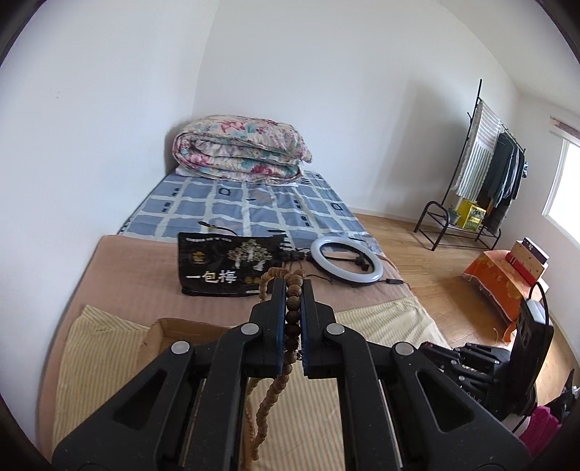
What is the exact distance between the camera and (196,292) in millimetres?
464

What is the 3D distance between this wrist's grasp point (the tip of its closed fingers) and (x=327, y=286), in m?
0.499

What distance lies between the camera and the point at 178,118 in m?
1.036

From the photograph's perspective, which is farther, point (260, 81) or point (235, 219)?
point (260, 81)

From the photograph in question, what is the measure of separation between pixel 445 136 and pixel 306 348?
2.453 meters

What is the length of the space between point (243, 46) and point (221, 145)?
0.826 meters

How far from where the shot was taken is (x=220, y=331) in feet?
1.151

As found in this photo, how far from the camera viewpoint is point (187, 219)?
2.440 feet

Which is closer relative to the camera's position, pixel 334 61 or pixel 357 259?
pixel 357 259

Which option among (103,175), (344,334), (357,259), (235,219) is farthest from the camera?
(235,219)

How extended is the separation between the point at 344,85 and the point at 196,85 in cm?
106.7

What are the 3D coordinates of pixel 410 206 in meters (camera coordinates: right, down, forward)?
(1.240, -0.232, 2.089)

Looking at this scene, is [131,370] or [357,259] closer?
[131,370]

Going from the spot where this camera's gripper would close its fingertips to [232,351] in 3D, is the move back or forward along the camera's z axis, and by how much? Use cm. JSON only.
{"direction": "back", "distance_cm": 6.6}

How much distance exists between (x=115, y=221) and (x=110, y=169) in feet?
0.577

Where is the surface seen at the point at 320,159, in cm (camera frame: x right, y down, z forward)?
(23.2, -54.2, 168.9)

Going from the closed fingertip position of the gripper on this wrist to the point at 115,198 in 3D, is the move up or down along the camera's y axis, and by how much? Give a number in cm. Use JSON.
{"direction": "up", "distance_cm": 13.1}

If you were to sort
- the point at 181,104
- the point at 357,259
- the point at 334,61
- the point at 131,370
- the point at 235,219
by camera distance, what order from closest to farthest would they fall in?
the point at 131,370, the point at 357,259, the point at 235,219, the point at 181,104, the point at 334,61

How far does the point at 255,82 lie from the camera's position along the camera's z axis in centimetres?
128.9

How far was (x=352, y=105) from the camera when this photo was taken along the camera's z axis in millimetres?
1485

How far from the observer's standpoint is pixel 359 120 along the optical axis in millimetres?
1558

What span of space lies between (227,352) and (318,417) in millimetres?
368

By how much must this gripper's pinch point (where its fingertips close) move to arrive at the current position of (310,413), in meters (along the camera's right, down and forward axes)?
(0.034, 0.287, 0.157)

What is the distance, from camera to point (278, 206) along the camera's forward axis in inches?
39.77

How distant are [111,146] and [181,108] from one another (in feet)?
2.437

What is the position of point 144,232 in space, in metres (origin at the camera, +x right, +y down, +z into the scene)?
(-0.479, 0.012, 0.616)

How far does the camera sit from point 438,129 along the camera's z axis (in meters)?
1.666
